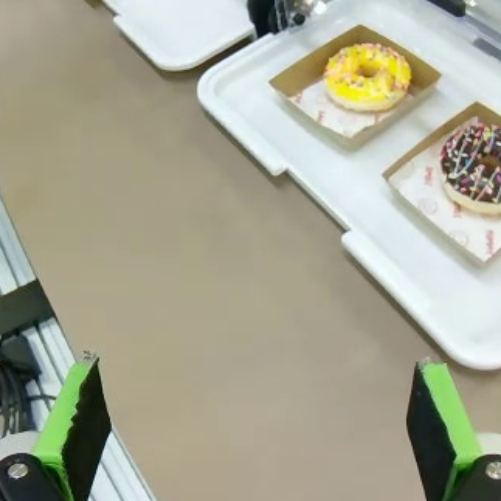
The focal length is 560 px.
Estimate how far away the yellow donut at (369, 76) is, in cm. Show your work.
Real size ~ 9.3 cm
Edge pixels: (324, 77), (410, 77)
Size in the image = 410 - 324 = 86 px
Distance = focal length * real size / size in the image = 560 * 9.3 / 86 = 60.6 cm
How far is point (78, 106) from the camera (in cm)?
70.4
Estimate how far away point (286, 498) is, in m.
0.398
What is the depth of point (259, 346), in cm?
47.5
